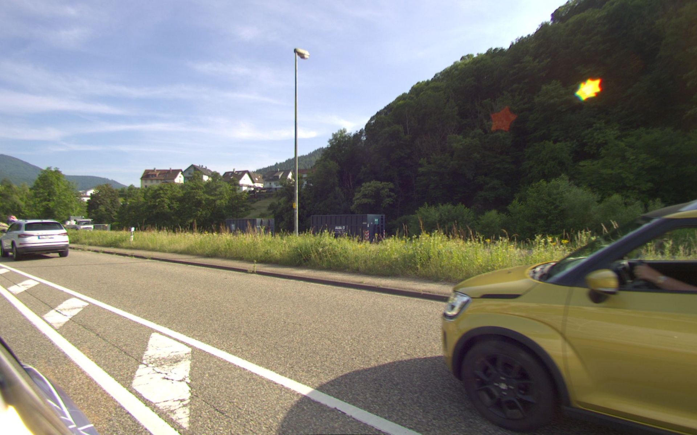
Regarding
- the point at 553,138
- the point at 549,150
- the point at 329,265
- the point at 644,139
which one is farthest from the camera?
the point at 553,138

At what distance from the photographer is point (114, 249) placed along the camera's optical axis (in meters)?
20.1

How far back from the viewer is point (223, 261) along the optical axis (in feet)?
41.2

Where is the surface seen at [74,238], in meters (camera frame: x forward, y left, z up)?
(14.84, 11.00, -0.88)

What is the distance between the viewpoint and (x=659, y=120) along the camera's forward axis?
227 ft

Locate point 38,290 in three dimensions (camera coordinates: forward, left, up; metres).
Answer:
(8.17, 6.87, -1.62)

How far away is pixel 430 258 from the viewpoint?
8.69 m

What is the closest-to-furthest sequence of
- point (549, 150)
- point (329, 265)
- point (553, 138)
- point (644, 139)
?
point (329, 265) → point (644, 139) → point (549, 150) → point (553, 138)

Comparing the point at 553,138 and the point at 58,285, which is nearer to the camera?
the point at 58,285

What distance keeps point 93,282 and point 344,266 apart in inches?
252

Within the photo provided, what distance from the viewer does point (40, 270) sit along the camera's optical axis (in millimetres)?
12085

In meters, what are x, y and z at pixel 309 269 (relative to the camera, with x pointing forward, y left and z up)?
(10.07, 0.93, -1.43)

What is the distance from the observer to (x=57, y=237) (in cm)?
1425

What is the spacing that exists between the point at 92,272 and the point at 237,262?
14.3 feet

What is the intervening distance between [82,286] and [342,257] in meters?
6.35

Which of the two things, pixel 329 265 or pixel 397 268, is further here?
pixel 329 265

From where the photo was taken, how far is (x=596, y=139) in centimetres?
6688

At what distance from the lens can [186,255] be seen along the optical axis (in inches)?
593

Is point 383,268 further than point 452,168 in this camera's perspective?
No

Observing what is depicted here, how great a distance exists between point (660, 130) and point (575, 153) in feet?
65.7

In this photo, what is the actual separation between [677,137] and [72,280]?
77144 millimetres

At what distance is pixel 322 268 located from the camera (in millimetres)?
9933

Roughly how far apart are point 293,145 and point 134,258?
27.0 feet
